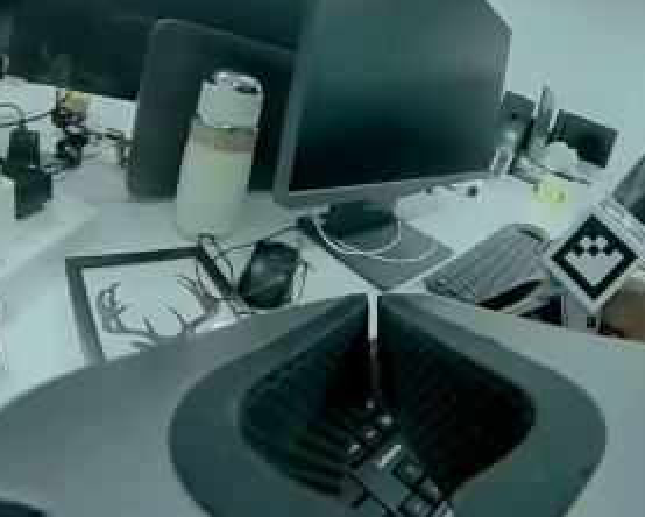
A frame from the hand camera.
1. Tell me how far into the scene the surface at <278, 392> sits, measured from the camera.
The surface at <278, 392> sits about 8.3 cm away.
2. the surface at <604, 126> vs the surface at <75, 320>, which is further away
The surface at <604, 126> is farther.
3. Depth to the surface at <543, 315>, please.
Depth: 29.0 cm.
4. the surface at <520, 98> vs the surface at <548, 343>, which is further away
That's the surface at <520, 98>.
5. What is the distance between the camera and the surface at <625, 17>?
It's roughly 191.6 cm from the lens.
6. How much is the distance from the surface at <548, 343> to the surface at <520, 98>?
Best guess: 271.4 cm.
7. How far off is the surface at <75, 320> from the surface at <604, 126>?
About 355.3 cm.
